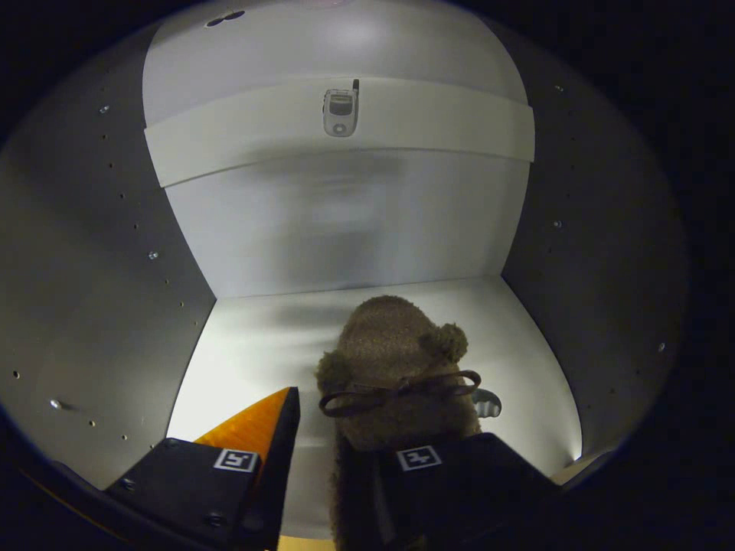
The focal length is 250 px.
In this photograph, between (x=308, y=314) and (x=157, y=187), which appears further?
(x=308, y=314)

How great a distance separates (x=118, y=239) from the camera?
0.109 m

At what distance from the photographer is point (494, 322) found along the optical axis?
0.737 feet

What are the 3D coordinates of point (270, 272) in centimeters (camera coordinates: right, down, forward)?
(-9.8, -0.5, 24.1)

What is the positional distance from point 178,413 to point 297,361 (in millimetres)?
129

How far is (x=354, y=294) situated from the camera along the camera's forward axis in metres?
0.263

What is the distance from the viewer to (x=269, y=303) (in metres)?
0.255

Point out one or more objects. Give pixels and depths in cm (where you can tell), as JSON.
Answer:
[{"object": "white shelf", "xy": [447, 126], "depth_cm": 16.1}, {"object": "shoe cabinet", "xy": [248, 344], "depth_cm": 21.1}, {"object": "white back panel", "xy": [347, 229], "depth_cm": 21.9}, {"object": "brown fuzzy slipper", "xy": [393, 360]}]

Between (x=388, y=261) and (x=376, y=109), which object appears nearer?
(x=376, y=109)

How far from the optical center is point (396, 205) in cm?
20.7

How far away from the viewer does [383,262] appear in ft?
0.815

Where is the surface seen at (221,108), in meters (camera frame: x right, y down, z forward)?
(-0.103, -0.151, 0.125)

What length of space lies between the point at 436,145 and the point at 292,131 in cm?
11.2

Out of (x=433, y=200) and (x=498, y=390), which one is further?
(x=433, y=200)

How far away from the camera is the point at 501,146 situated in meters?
0.172

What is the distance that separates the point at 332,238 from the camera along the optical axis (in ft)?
0.730

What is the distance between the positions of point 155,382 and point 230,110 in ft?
0.833

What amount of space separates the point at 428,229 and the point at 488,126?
128 mm
